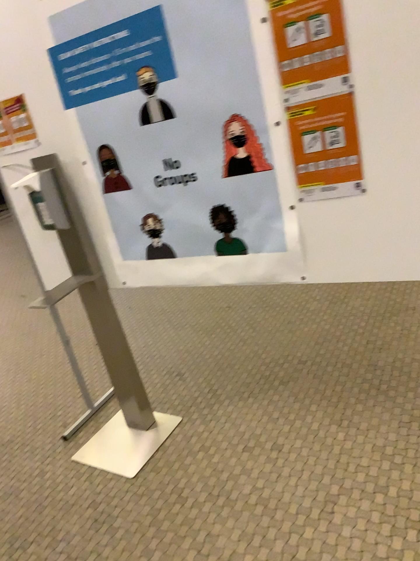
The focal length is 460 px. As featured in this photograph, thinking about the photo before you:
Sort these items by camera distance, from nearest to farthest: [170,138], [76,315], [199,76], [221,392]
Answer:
[199,76] → [170,138] → [221,392] → [76,315]

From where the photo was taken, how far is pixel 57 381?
3.02m

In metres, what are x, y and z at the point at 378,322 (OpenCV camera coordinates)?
(0.98, 0.28, 2.69)

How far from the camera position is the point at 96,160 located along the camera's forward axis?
70.4 inches

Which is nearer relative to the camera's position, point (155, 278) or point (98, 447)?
point (155, 278)

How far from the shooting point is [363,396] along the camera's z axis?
2135 millimetres

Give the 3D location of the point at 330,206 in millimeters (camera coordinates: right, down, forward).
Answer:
(382, -215, 1462)

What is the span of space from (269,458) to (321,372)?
0.62 m

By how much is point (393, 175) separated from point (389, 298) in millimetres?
1696

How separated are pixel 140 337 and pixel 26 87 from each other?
6.23ft

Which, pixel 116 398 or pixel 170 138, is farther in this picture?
pixel 116 398

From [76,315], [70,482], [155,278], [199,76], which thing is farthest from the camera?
[76,315]

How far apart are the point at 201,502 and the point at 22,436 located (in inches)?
48.1

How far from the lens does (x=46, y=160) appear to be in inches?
74.4

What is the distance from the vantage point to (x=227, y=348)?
9.38 ft

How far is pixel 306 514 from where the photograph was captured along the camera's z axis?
1630mm

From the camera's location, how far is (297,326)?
2.90m

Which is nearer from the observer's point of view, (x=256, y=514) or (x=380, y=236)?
(x=380, y=236)

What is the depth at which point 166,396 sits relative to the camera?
2.52 metres

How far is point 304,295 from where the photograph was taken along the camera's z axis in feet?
10.8

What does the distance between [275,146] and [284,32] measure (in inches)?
12.5

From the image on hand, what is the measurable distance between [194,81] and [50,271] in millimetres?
1146

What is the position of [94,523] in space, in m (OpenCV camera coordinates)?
(-0.45, 0.97, 1.81)
